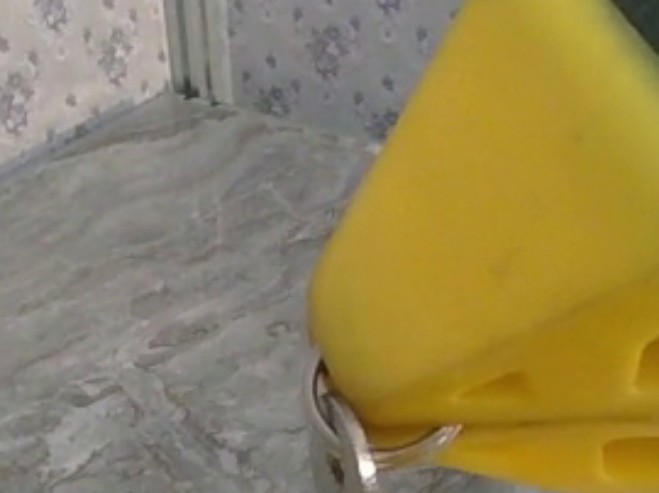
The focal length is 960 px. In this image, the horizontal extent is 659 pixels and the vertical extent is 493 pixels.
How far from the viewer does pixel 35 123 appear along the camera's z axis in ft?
2.420

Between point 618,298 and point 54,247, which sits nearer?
point 618,298

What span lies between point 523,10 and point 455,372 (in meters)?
0.028

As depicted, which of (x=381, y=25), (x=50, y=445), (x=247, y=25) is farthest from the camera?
(x=247, y=25)

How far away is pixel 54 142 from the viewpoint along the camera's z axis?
0.757 metres

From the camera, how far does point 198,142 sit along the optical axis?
0.728 metres

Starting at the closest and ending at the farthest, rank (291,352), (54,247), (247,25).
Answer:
(291,352), (54,247), (247,25)

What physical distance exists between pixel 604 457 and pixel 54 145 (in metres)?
0.719

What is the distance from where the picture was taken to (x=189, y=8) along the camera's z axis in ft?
2.746

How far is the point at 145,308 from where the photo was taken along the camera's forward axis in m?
0.537

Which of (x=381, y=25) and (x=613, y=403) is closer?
(x=613, y=403)

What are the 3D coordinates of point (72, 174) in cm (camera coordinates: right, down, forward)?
(-18.6, -5.2, 68.5)

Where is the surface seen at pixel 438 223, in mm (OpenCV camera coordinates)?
(9, -2, 76)

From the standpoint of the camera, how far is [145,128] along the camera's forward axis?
75.3 centimetres

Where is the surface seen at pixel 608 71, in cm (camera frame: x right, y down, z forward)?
(1.9, -1.2, 6.6)

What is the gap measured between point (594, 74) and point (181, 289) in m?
0.500

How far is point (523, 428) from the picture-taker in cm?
8.0

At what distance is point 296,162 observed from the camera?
0.695m

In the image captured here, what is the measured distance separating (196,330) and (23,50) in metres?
0.314

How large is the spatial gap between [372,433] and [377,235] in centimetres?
1.7

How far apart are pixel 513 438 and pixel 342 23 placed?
2.410ft

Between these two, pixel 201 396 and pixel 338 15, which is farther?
pixel 338 15

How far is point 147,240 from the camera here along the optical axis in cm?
60.3
